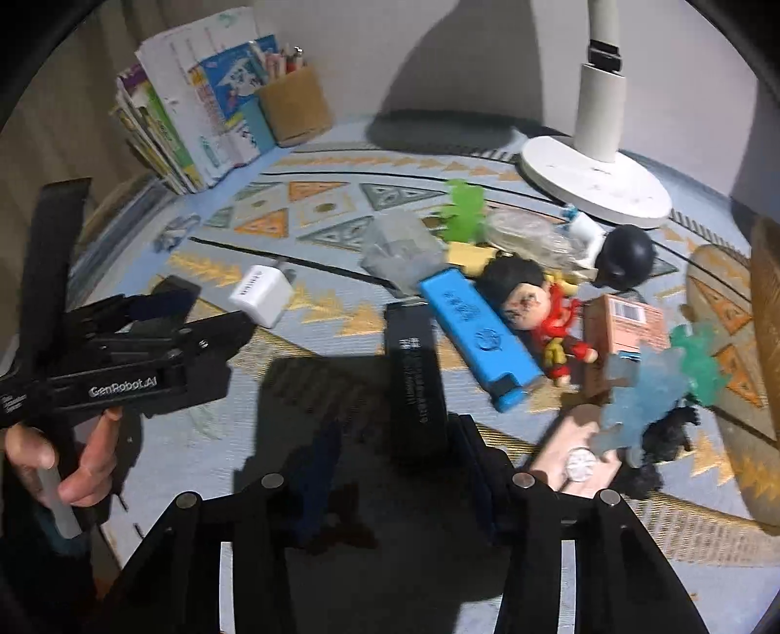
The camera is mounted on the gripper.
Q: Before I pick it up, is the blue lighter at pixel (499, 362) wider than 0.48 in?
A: yes
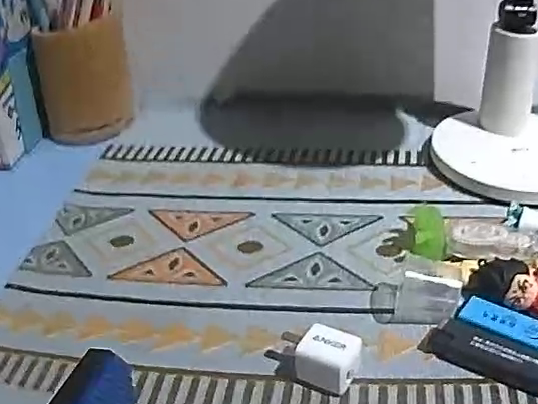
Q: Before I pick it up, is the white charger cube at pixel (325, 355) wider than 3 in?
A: no
